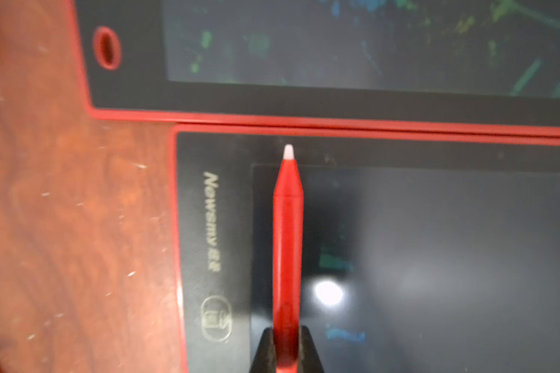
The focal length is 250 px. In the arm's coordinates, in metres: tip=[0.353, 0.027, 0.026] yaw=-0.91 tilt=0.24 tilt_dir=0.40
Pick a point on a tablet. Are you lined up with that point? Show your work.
Tablet: pixel (479, 312)
Spot straight below the gripper: (290, 322)
Error right in the image ≈ 0.082 m
Error up in the image ≈ 0.003 m
Image right, in the arm's axes = (cos(yaw), sin(yaw)) = (cos(-0.91), sin(-0.91)) = (0.614, -0.790)
Image up, in the arm's axes = (-sin(yaw), cos(yaw)) = (0.790, 0.614)
Move = error right × image right + error up × image up = 0.082 × (0.614, -0.790) + 0.003 × (0.790, 0.614) = (0.053, -0.063) m
Target = tip + move = (0.353, 0.027) + (0.053, -0.063) = (0.406, -0.036) m
Distance to move = √(0.053² + (-0.063)²) = 0.082 m
Lined up (within 0.02 m)? 0.082 ≥ 0.02, so no
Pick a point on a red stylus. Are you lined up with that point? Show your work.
Red stylus: pixel (288, 187)
Spot straight below the gripper: (290, 322)
Error right in the image ≈ -0.002 m
Error up in the image ≈ 0.057 m
Image right, in the arm's axes = (cos(yaw), sin(yaw)) = (cos(-0.91), sin(-0.91)) = (0.614, -0.790)
Image up, in the arm's axes = (-sin(yaw), cos(yaw)) = (0.790, 0.614)
Move = error right × image right + error up × image up = -0.002 × (0.614, -0.790) + 0.057 × (0.790, 0.614) = (0.044, 0.037) m
Target = tip + move = (0.353, 0.027) + (0.044, 0.037) = (0.397, 0.064) m
Distance to move = √(0.044² + 0.037²) = 0.057 m
Lined up (within 0.02 m)? 0.057 ≥ 0.02, so no
